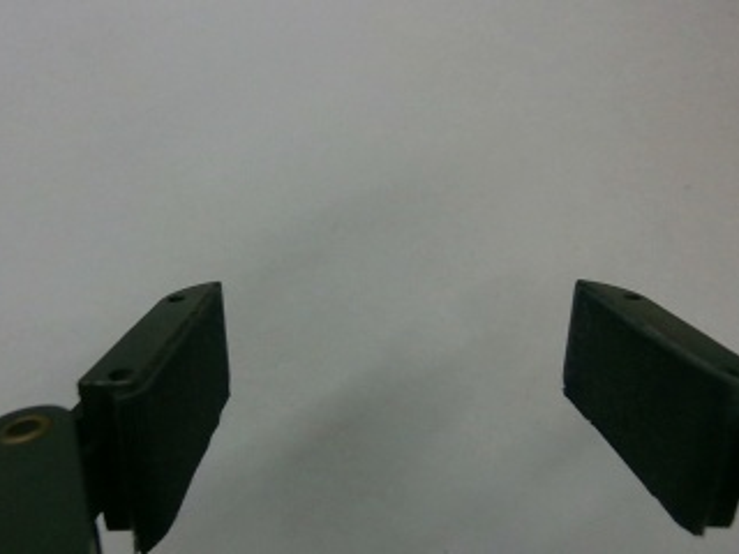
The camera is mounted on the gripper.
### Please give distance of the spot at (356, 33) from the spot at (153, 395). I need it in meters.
~0.20 meters

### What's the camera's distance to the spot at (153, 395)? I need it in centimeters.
Around 7 centimeters.

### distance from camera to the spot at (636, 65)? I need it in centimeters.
Around 20 centimeters.

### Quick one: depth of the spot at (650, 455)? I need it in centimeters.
Maybe 8 centimeters.

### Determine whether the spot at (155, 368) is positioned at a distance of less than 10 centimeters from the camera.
yes

